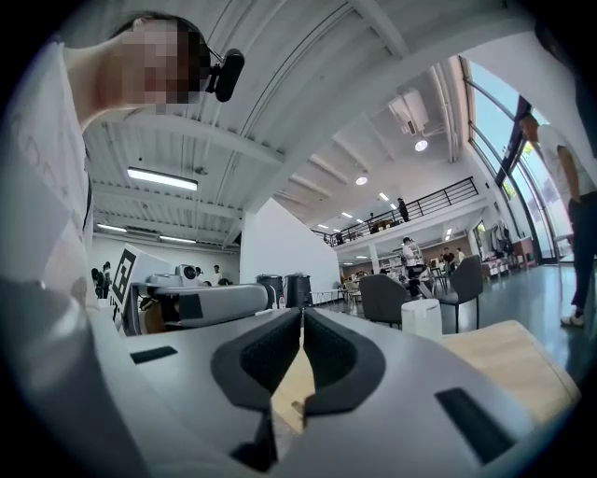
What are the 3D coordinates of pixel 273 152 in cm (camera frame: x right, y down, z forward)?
(-39.5, -122.8, 180.7)

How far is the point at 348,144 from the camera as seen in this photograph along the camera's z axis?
174.31 inches

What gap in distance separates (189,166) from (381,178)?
682.4 centimetres

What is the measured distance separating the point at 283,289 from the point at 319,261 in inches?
74.58

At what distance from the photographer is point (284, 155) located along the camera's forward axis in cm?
188.8

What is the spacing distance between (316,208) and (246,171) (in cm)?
639.6

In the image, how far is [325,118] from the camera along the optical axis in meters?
1.30

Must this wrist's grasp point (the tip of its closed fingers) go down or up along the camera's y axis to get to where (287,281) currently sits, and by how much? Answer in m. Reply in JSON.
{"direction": "down", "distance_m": 1.042}

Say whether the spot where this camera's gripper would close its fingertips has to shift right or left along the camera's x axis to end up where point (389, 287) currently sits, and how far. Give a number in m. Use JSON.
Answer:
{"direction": "right", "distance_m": 0.726}

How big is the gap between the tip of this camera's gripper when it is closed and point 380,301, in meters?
1.29

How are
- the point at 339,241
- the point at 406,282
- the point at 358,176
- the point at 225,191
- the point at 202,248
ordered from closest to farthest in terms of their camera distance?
1. the point at 406,282
2. the point at 225,191
3. the point at 202,248
4. the point at 358,176
5. the point at 339,241

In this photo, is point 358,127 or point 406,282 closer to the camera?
point 406,282

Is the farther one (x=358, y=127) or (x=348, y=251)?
(x=348, y=251)

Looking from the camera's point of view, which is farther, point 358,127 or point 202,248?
point 202,248

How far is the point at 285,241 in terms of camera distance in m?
4.00

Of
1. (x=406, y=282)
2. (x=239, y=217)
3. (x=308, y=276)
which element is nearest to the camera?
(x=406, y=282)

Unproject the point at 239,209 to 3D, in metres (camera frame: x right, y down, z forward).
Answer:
(-1.526, -0.724, 3.262)

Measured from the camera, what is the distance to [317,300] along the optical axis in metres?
4.08

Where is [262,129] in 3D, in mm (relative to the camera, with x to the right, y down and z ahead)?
(-496, -1397, 1502)

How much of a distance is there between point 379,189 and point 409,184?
4.743 feet

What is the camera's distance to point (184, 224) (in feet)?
11.77

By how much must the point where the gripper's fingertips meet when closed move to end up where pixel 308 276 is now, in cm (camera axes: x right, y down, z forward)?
(18.6, 95.8, 360.8)

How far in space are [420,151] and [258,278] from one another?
7286 millimetres

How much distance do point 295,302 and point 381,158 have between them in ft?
20.48

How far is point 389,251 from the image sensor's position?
641.4 centimetres

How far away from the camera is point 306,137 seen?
1.55 metres

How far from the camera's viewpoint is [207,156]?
171.9 centimetres
